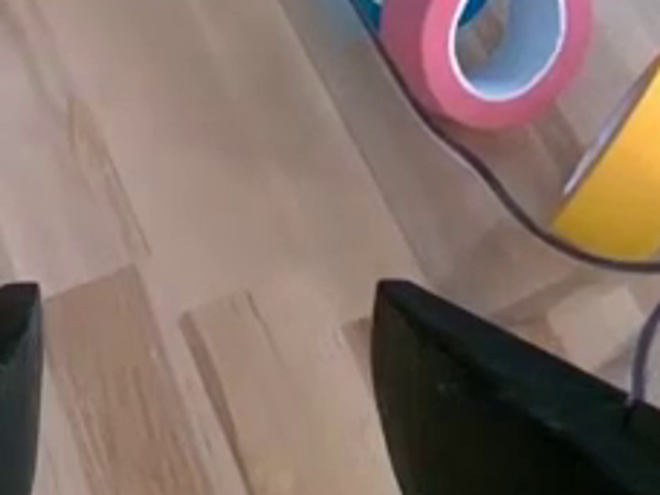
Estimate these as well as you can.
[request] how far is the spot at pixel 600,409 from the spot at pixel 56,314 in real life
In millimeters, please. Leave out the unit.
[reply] 245
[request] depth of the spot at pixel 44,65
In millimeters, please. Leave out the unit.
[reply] 325
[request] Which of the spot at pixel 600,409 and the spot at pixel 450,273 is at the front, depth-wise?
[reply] spot at pixel 600,409
